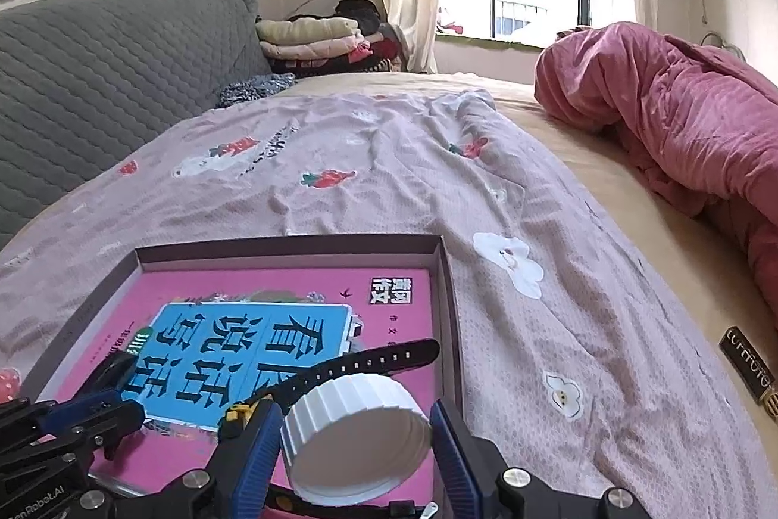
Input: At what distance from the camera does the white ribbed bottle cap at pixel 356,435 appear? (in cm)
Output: 11.0
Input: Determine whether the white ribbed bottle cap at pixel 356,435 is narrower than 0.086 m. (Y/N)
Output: Y.
